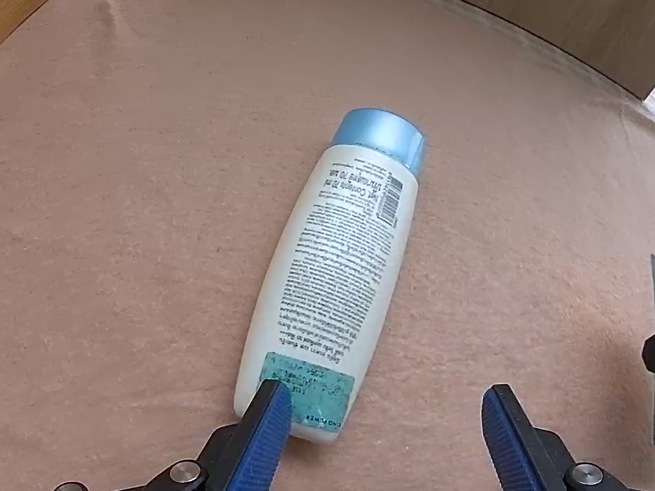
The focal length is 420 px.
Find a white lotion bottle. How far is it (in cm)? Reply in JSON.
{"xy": [336, 269], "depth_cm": 14.4}
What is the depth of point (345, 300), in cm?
14.1
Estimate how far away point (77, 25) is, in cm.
17.9
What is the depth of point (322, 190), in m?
0.157
